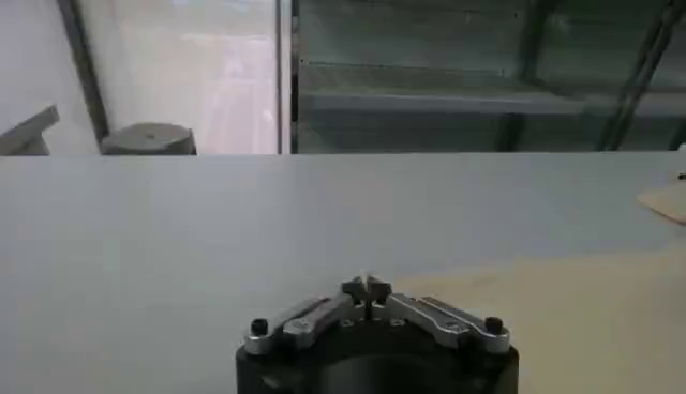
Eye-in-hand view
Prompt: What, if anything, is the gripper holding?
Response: Nothing clearly visible.

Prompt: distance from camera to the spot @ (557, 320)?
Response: 0.215 m

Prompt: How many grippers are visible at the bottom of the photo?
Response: There is one gripper visible at the bottom of the photo.

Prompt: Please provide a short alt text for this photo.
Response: A black and silver robotic gripper is positioned over a pale grey surface, with glass-like panels in the background.

